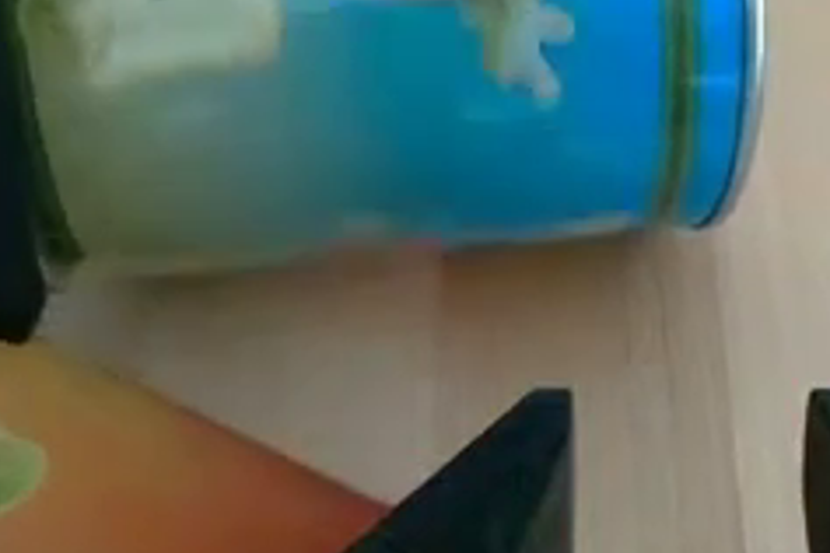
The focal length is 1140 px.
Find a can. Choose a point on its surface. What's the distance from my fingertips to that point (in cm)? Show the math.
Where the fingertips would meet: at (681, 434), depth ~ 11.0 cm
Can: at (383, 8), depth ~ 11.7 cm
Ahead = object depth - fingertip depth = 11.7 - 11.0 = 0.7 cm
Right of the fingertips ~ -3.0 cm
Down from the fingertips ~ -4.3 cm
Distance = sqrt(ahead**2 + right**2 + down**2) = sqrt(0.7**2 + (-3.0)**2 + (-4.3)**2) = 5.3 cm
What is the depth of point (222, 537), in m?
0.09
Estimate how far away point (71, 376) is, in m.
0.10
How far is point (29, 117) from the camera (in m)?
0.11
